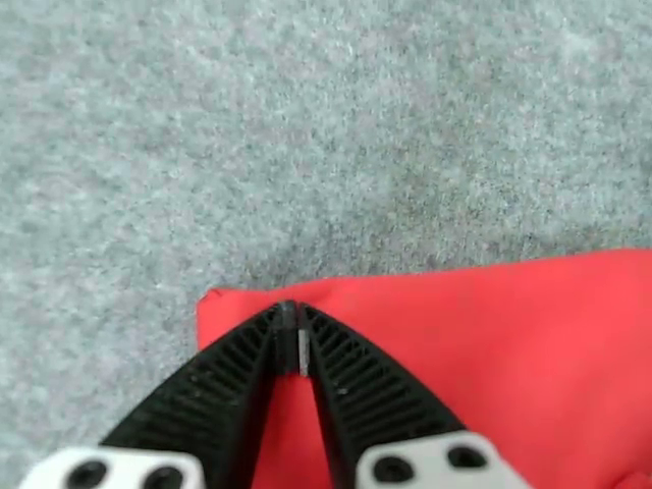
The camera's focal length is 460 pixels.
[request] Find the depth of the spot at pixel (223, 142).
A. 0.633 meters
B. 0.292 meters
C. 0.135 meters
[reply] C. 0.135 meters
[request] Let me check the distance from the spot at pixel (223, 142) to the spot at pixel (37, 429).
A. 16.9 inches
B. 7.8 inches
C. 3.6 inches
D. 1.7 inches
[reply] C. 3.6 inches
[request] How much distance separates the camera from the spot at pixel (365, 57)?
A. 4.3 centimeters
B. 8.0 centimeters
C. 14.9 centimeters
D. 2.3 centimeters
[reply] C. 14.9 centimeters
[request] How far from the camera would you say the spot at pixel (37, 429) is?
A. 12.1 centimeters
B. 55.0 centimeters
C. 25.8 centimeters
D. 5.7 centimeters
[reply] A. 12.1 centimeters
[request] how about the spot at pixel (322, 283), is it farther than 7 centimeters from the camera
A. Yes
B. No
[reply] A. Yes
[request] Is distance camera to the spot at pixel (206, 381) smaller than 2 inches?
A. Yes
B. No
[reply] B. No
